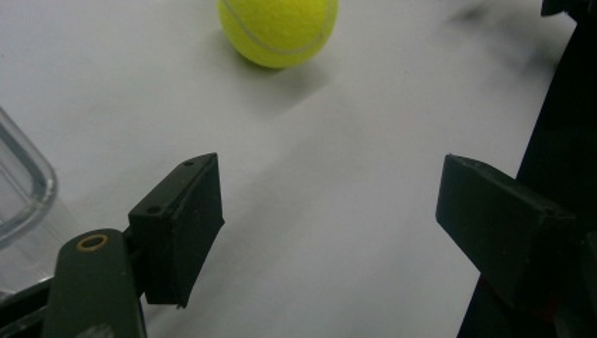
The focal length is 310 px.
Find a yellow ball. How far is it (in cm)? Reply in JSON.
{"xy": [276, 30], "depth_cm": 14.8}
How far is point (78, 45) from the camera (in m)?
0.156
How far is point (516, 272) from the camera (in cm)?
7.2
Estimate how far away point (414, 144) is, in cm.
21.0
